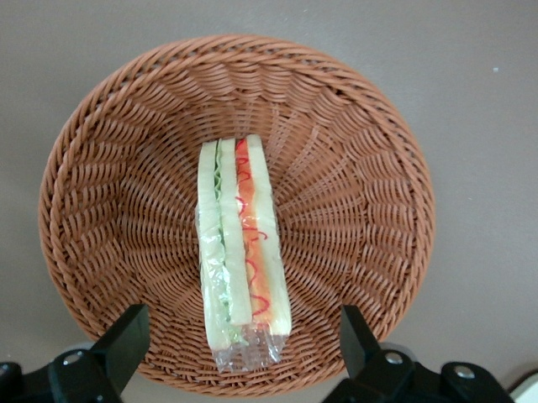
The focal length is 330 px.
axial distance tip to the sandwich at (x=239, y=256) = 3.7 centimeters
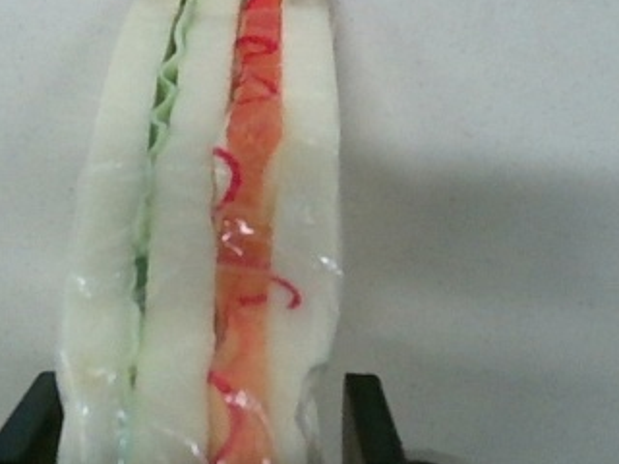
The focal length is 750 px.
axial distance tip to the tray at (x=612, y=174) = 3.6 centimeters
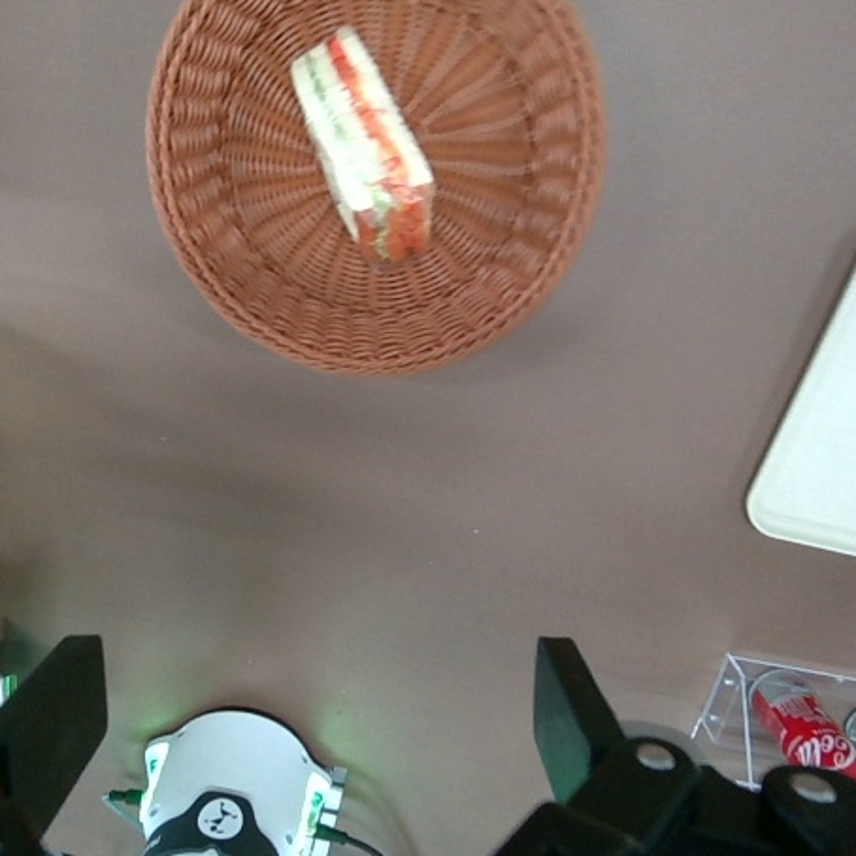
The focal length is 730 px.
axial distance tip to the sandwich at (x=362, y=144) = 28.5 centimeters
